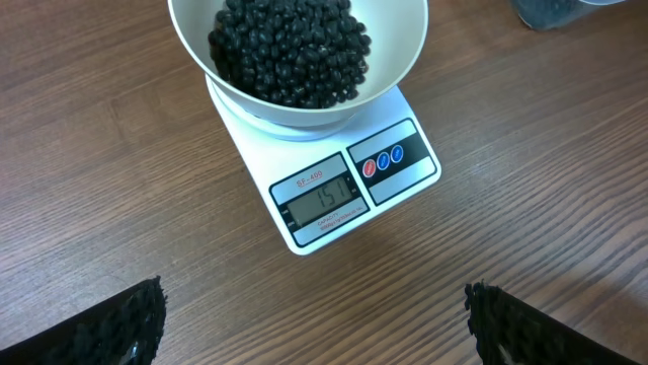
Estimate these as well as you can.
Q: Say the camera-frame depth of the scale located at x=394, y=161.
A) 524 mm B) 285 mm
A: B
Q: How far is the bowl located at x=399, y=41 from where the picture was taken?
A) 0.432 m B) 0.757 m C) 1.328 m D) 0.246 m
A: D
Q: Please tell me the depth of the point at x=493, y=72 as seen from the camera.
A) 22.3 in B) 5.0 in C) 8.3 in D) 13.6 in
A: D
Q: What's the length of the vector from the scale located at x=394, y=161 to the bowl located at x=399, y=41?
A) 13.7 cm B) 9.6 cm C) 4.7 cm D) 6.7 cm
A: B
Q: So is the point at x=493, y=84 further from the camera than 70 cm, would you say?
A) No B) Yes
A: A
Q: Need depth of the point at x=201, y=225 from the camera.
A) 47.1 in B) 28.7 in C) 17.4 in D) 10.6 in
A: D
